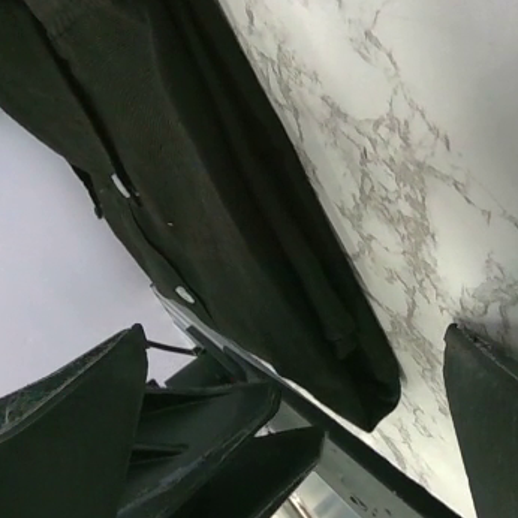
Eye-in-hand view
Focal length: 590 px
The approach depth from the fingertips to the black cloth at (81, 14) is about 0.073 m.
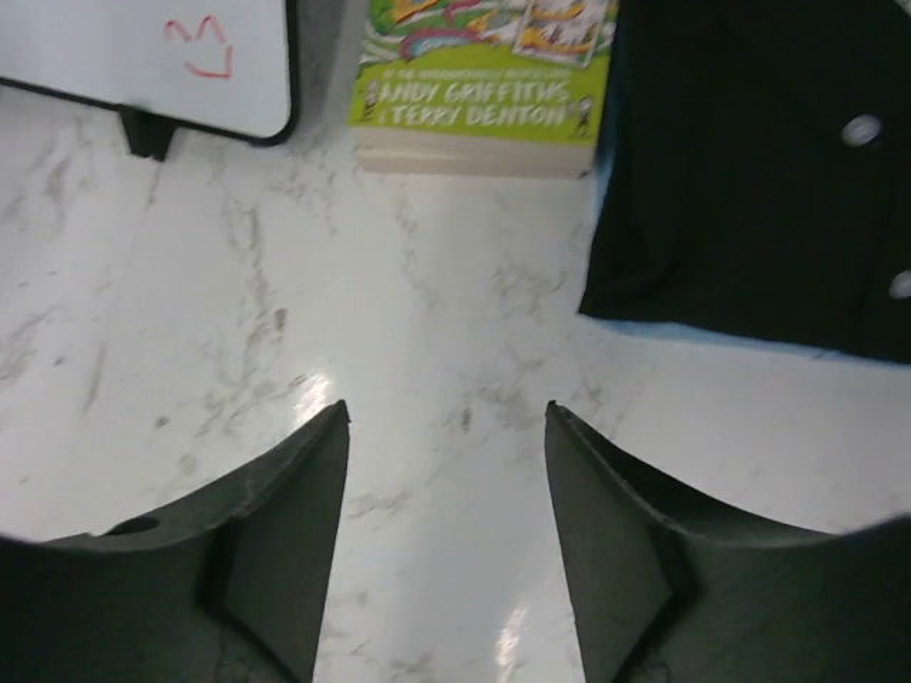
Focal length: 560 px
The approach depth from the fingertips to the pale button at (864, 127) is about 0.144 m.
